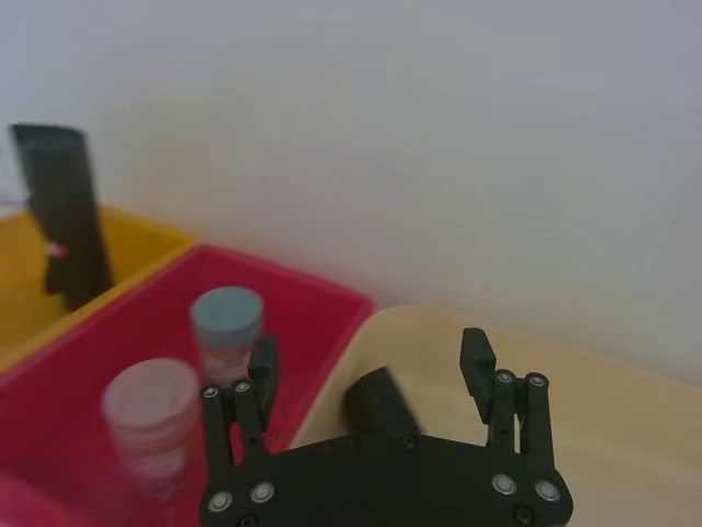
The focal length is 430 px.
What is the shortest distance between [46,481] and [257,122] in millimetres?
300

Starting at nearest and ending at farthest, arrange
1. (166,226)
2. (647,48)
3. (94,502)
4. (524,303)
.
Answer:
(647,48) < (94,502) < (524,303) < (166,226)

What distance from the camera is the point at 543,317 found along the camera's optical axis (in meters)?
0.354

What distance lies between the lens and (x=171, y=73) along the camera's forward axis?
1.247ft

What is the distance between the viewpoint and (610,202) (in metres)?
0.291

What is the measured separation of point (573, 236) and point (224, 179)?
306 mm

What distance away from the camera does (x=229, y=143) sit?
39.0 centimetres

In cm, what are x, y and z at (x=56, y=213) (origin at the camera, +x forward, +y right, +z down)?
(33.5, -23.3, -3.9)

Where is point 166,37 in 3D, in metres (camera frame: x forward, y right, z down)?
(0.368, -0.161, -0.195)

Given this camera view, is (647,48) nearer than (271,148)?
Yes

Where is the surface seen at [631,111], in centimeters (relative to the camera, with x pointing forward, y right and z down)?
(26.0, 16.9, -9.3)

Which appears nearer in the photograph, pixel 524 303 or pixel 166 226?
pixel 524 303

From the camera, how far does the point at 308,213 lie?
39.5 cm

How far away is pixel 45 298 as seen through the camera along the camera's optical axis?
16.02 inches

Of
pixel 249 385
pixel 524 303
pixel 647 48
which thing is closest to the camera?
pixel 249 385

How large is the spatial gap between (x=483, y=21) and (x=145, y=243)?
1.137ft

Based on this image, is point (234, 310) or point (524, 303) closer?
point (234, 310)

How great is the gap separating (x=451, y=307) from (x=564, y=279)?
96mm

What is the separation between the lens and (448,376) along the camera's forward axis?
0.362 m

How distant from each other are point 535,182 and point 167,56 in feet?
1.069

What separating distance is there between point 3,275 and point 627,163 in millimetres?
529

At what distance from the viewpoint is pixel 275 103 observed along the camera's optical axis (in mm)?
355

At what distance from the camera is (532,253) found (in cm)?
33.2
